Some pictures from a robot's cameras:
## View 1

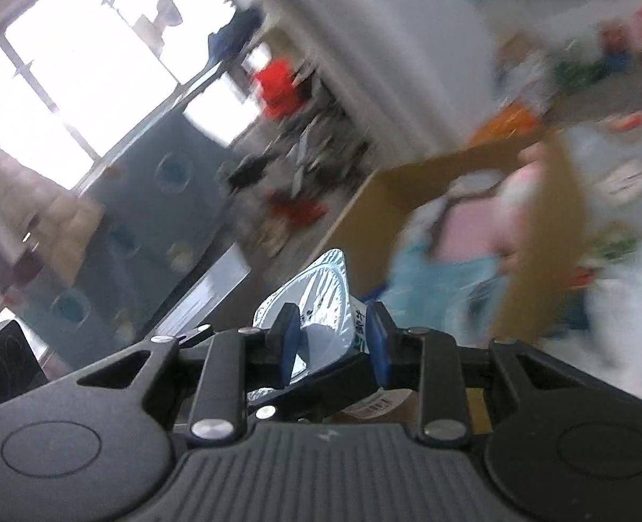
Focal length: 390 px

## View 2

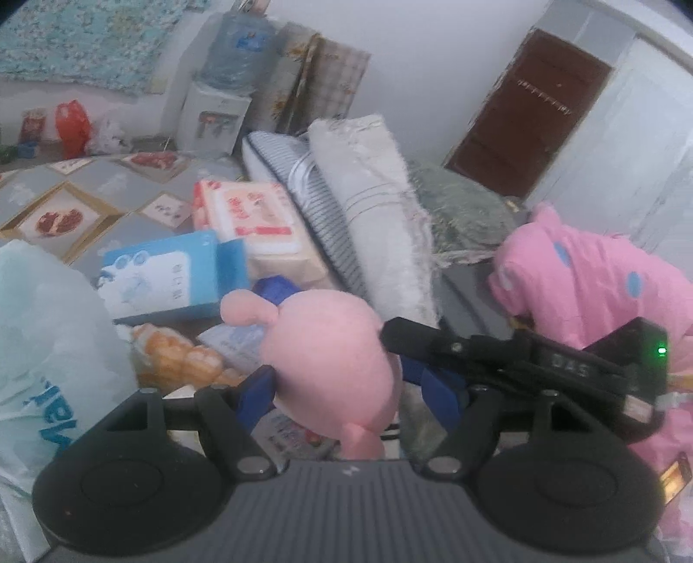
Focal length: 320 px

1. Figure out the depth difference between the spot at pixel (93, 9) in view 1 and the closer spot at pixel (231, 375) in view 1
About 204.2 centimeters.
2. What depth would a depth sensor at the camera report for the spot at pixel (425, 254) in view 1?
About 48.4 centimeters.
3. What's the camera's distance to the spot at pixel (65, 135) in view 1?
About 225.0 centimeters.
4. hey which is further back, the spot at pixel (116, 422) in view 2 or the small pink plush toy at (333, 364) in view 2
The small pink plush toy at (333, 364) in view 2.
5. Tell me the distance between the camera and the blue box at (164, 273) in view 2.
About 22.4 centimeters.
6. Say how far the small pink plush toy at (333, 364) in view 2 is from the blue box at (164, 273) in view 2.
About 16.9 centimeters.
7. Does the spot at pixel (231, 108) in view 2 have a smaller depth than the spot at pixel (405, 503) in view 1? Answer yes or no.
No.
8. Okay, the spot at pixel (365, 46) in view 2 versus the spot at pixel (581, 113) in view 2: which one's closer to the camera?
The spot at pixel (365, 46) in view 2.
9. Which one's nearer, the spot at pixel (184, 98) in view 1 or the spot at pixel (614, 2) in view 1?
The spot at pixel (614, 2) in view 1.
